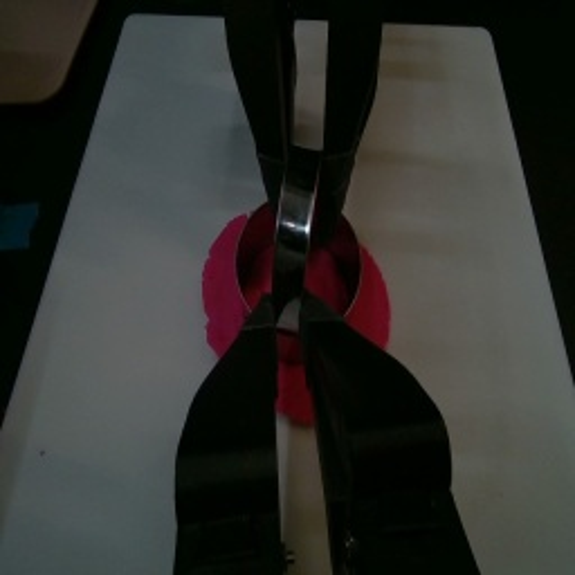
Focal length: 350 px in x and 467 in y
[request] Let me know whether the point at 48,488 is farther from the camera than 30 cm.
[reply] No
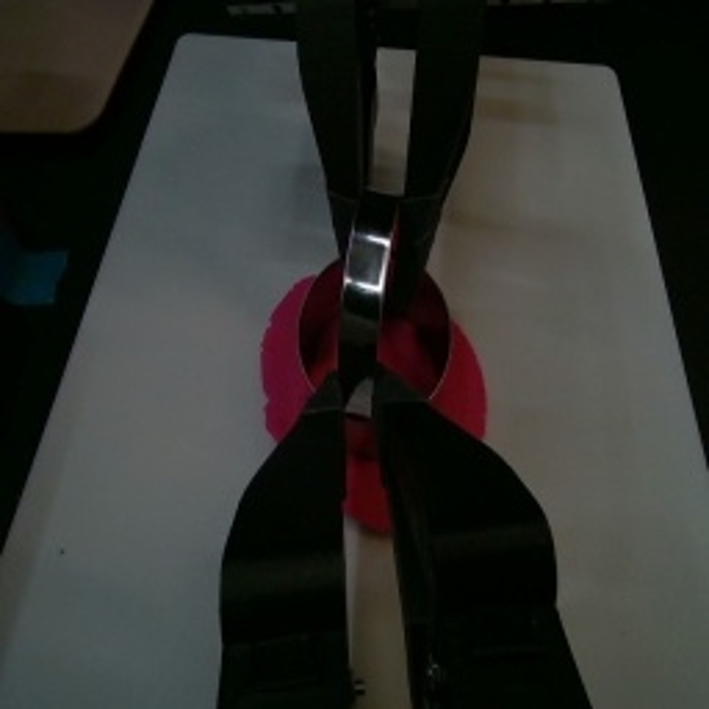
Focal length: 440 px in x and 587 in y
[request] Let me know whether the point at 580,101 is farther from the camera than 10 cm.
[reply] Yes
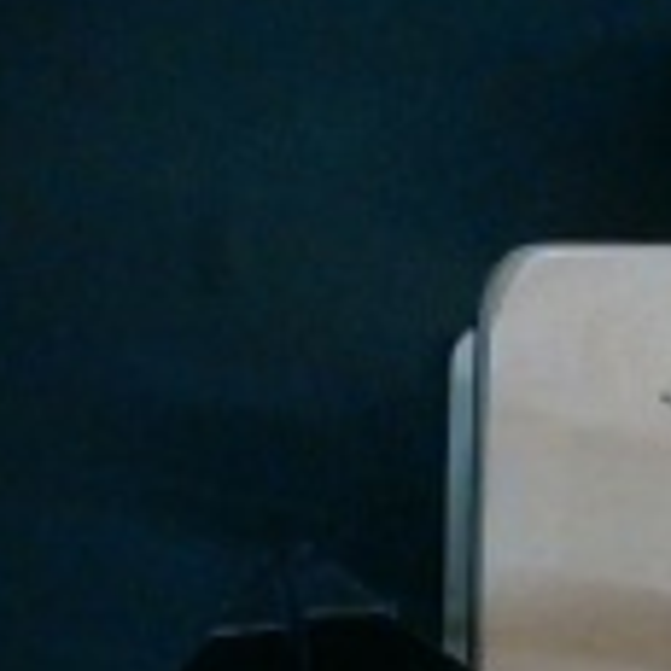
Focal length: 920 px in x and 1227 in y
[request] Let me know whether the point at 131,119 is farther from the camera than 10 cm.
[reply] Yes
